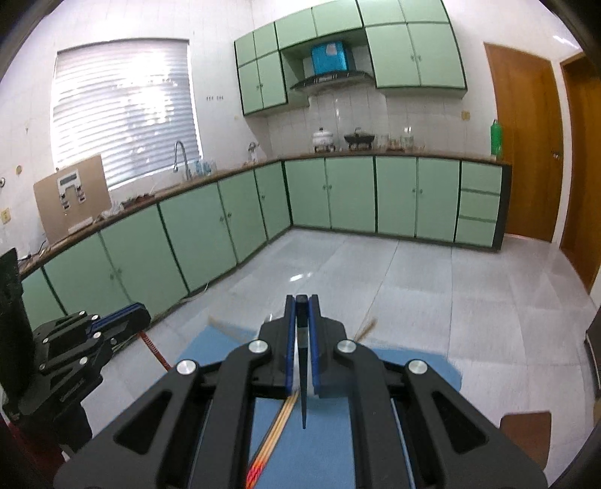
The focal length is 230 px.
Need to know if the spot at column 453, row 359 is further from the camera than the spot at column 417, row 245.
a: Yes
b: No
b
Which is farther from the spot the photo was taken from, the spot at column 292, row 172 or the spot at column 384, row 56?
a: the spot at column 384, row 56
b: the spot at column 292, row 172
b
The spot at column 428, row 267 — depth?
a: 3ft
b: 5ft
b
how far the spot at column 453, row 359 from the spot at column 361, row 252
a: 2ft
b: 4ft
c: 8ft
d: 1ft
b
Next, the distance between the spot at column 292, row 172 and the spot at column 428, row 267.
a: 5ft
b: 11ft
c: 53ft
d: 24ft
a
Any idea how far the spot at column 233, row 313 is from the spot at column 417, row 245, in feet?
5ft.
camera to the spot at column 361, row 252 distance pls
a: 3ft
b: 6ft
b
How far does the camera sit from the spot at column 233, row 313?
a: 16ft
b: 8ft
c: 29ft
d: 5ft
d
